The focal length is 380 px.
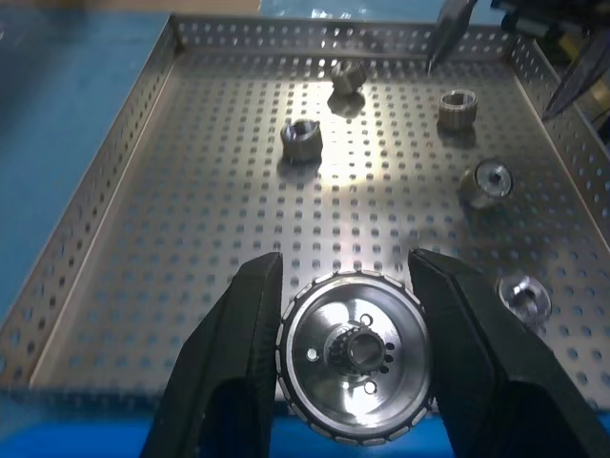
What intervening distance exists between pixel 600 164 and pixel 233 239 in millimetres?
297

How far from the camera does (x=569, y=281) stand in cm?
26.2

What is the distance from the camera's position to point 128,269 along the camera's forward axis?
265 millimetres

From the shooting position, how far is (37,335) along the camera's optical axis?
226mm

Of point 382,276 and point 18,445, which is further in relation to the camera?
point 18,445

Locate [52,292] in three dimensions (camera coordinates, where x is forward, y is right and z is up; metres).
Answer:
(0.238, -0.165, -0.039)

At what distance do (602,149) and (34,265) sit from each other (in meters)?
0.418

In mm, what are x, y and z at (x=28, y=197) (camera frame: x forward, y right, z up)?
(301, -229, 29)

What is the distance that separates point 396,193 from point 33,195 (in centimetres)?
30.1

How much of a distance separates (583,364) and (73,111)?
477 millimetres

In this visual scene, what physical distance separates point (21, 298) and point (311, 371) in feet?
0.695

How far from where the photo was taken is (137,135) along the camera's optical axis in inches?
13.55

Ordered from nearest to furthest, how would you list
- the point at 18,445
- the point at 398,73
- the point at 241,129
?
the point at 18,445 < the point at 241,129 < the point at 398,73

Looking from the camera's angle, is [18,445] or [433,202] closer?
[18,445]

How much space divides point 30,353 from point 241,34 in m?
0.373

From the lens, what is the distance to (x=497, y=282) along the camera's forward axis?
26.0cm

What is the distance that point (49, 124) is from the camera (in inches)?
14.01

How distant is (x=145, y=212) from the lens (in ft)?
0.971

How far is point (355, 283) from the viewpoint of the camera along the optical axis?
9.1 cm

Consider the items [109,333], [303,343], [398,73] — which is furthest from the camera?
[398,73]

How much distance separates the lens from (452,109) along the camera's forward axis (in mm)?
345

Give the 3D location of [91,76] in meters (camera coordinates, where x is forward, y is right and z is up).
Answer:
(0.405, -0.238, 0.172)
